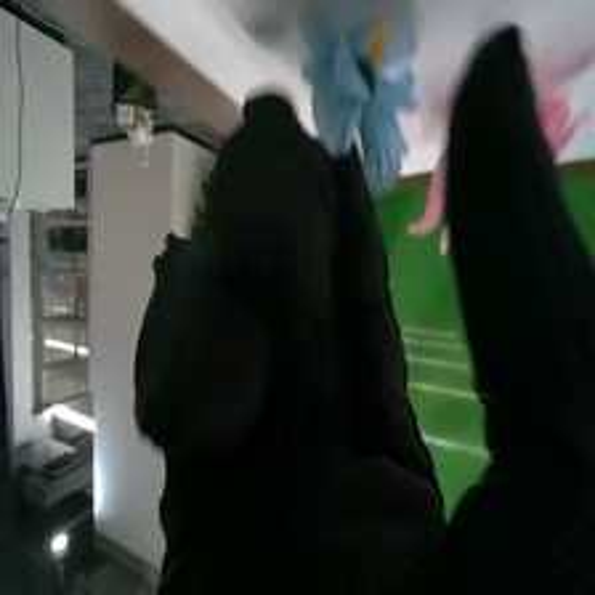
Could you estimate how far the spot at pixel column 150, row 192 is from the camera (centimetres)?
The camera sees the spot at pixel column 150, row 192 at a depth of 254 cm.

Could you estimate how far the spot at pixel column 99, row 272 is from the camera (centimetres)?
The camera sees the spot at pixel column 99, row 272 at a depth of 272 cm.

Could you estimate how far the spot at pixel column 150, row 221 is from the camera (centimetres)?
The camera sees the spot at pixel column 150, row 221 at a depth of 254 cm.

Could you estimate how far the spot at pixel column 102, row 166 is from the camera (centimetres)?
The camera sees the spot at pixel column 102, row 166 at a depth of 269 cm.

